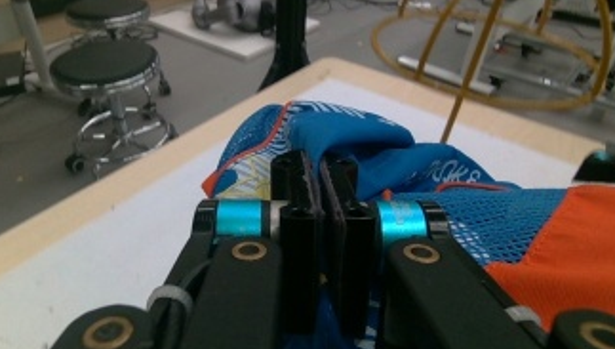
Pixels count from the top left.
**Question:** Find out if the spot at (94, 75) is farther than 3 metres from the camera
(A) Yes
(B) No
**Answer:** B

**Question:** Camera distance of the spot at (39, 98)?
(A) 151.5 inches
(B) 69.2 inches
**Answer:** B

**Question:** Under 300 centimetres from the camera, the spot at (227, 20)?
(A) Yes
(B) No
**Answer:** A

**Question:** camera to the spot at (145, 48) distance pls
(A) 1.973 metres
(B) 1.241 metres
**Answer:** B

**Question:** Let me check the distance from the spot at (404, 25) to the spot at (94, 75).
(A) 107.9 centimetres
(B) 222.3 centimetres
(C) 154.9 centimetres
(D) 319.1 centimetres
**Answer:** B

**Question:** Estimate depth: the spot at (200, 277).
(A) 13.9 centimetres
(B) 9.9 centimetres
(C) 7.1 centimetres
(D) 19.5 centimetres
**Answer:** C

